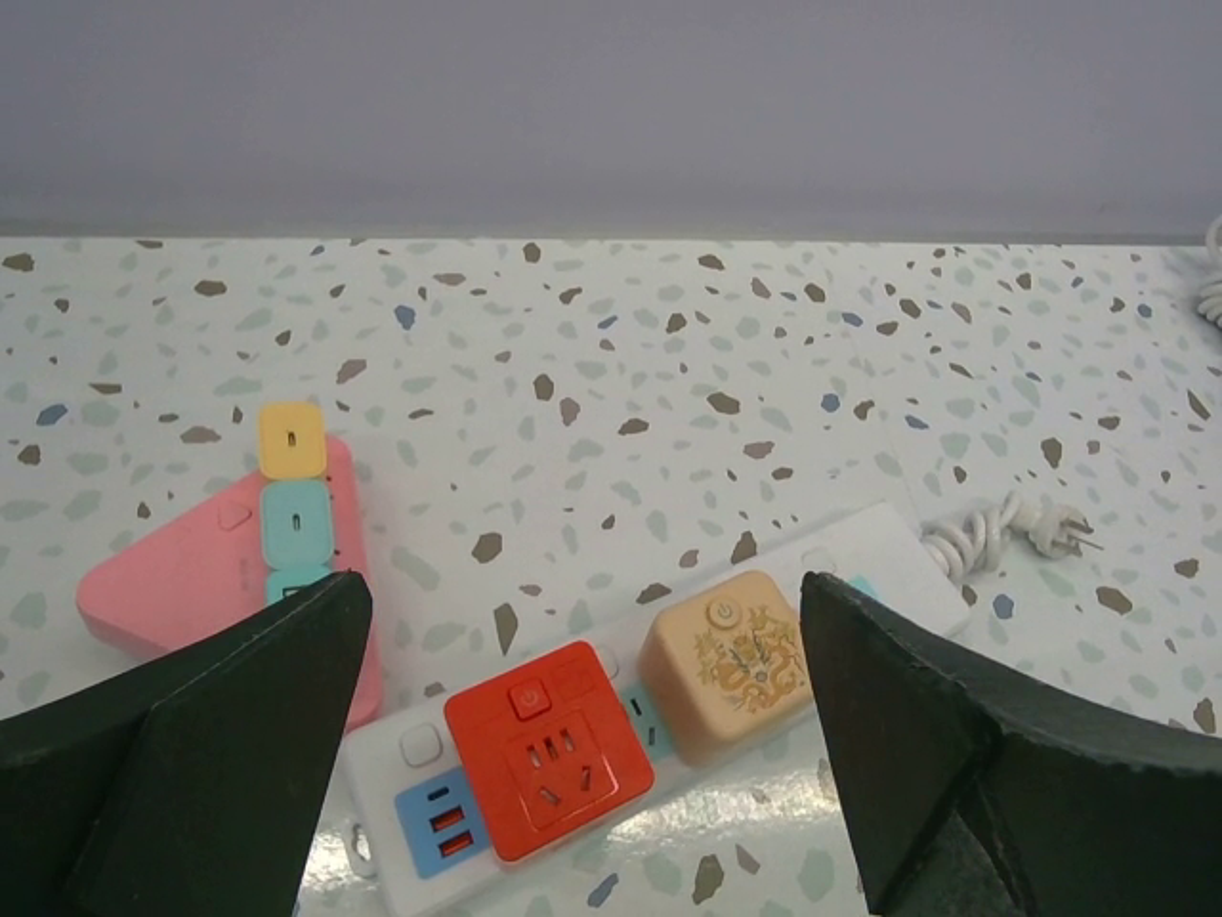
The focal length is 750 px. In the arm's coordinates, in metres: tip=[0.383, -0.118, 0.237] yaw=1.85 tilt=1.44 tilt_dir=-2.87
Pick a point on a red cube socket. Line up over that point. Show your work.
Red cube socket: pixel (554, 755)
Going straight down, the gripper lands at: (556, 752)
Offset right in the image ~ 0.000 m
Offset up in the image ~ -0.001 m
Image right, in the arm's axes = (cos(yaw), sin(yaw)) = (cos(1.85), sin(1.85)) = (-0.276, 0.961)
Image up, in the arm's axes = (-sin(yaw), cos(yaw)) = (-0.961, -0.276)
Move = offset right * image right + offset up * image up = 0.000 * (-0.276, 0.961) + (-0.001) * (-0.961, -0.276) = (0.001, 0.000) m
Goal = tip + move = (0.383, -0.118) + (0.001, 0.000) = (0.384, -0.118) m
Distance to move = sqrt(0.001**2 + 0.000**2) = 0.001 m
Lined up already (within 0.02 m)? 0.001 < 0.02, so yes
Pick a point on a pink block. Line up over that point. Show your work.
Pink block: pixel (188, 581)
Going straight down, the gripper lands at: (556, 752)
Offset right in the image ~ -0.161 m
Offset up in the image ~ 0.075 m
Image right, in the arm's axes = (cos(yaw), sin(yaw)) = (cos(1.85), sin(1.85)) = (-0.276, 0.961)
Image up, in the arm's axes = (-sin(yaw), cos(yaw)) = (-0.961, -0.276)
Move = offset right * image right + offset up * image up = -0.161 * (-0.276, 0.961) + 0.075 * (-0.961, -0.276) = (-0.028, -0.175) m
Goal = tip + move = (0.383, -0.118) + (-0.028, -0.175) = (0.355, -0.293) m
Distance to move = sqrt((-0.028)**2 + (-0.175)**2) = 0.177 m
Lined up already (within 0.02 m)? 0.177 >= 0.02, so no
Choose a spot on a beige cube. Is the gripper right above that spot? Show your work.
Beige cube: pixel (722, 660)
Going straight down, the gripper lands at: (556, 752)
Offset right in the image ~ 0.062 m
Offset up in the image ~ 0.035 m
Image right, in the arm's axes = (cos(yaw), sin(yaw)) = (cos(1.85), sin(1.85)) = (-0.276, 0.961)
Image up, in the arm's axes = (-sin(yaw), cos(yaw)) = (-0.961, -0.276)
Move = offset right * image right + offset up * image up = 0.062 * (-0.276, 0.961) + 0.035 * (-0.961, -0.276) = (-0.051, 0.050) m
Goal = tip + move = (0.383, -0.118) + (-0.051, 0.050) = (0.332, -0.068) m
Distance to move = sqrt((-0.051)**2 + 0.050**2) = 0.071 m
Lined up (within 0.02 m)? 0.071 >= 0.02, so no
